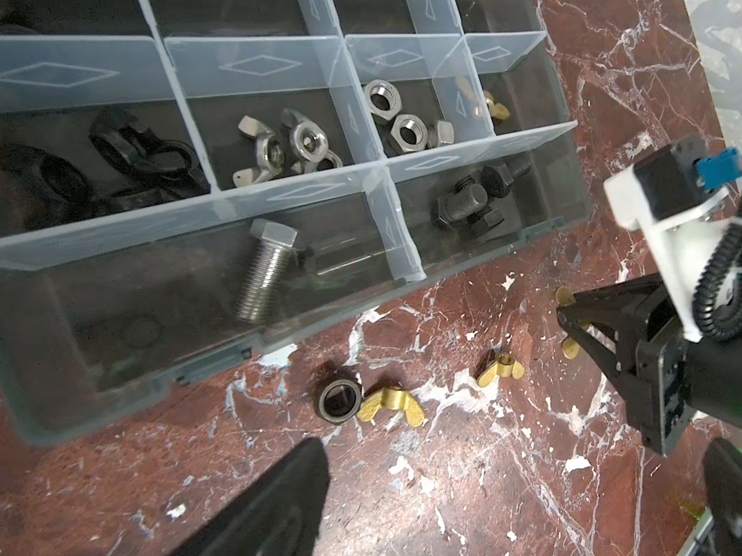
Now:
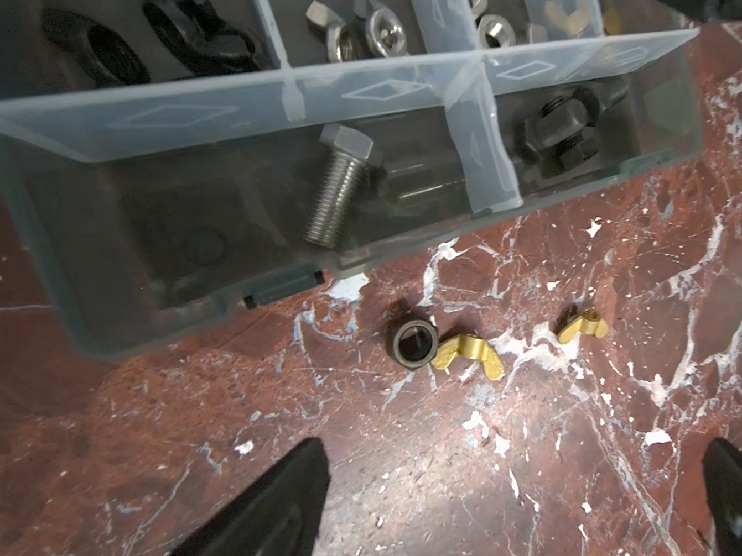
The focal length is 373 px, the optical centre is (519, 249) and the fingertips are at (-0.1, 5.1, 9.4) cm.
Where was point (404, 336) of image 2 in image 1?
[330, 394]
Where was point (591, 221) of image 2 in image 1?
[505, 276]
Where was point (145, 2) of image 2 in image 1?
[91, 133]
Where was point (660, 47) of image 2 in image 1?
[550, 134]
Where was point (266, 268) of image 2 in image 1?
[200, 345]
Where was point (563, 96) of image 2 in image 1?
[472, 175]
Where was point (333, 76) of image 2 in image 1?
[258, 191]
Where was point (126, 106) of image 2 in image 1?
[76, 233]
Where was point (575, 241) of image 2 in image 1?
[491, 294]
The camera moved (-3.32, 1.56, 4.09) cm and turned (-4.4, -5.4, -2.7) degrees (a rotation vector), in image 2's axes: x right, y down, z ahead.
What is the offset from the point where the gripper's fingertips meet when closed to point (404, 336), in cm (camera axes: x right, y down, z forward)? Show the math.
In image 1: (330, 394)
Lens distortion: small
With the camera's turn undone = (330, 394) rotated by (4.4, 5.4, 2.7) degrees = (371, 349)
Shift in x = 371 - 404 = -33 px
Pixels from centre = 371 - 519 = -148 px
Depth = (focal length × move right - pixels from centre × move ahead) / shift = (373 × (-3.32) - (-148) × 4.09) / (-33) = (-1238.36 - (-605.32)) / (-33) = -633.04 / (-33) = 19.2 cm
Right of the camera ≈ -5.9 cm
Down from the camera ≈ 4.2 cm
Offset = (right, down, depth) - fingertips = (-5.9, 4.2, 19.2) - (-0.1, 5.1, 9.4) = (-5.8, -0.9, 9.8) cm
Would the fingertips close on that exact spot? no
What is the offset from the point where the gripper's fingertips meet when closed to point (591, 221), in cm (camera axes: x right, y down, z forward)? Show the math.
In image 1: (505, 276)
Lens distortion: small
With the camera's turn undone = (505, 276) rotated by (4.4, 5.4, 2.7) degrees = (540, 247)
Shift in x = 540 - 591 = -51 px
Pixels from centre = 540 - 519 = 21 px
Depth = (focal length × move right - pixels from centre × move ahead) / shift = (373 × (-3.32) - 21 × 4.09) / (-51) = (-1238.36 - 85.89) / (-51) = -1324.25 / (-51) = 26.0 cm
Right of the camera ≈ 5.1 cm
Down from the camera ≈ -1.8 cm
Offset = (right, down, depth) - fingertips = (5.1, -1.8, 26.0) - (-0.1, 5.1, 9.4) = (5.2, -6.9, 16.6) cm
Would the fingertips close on that exact spot? no
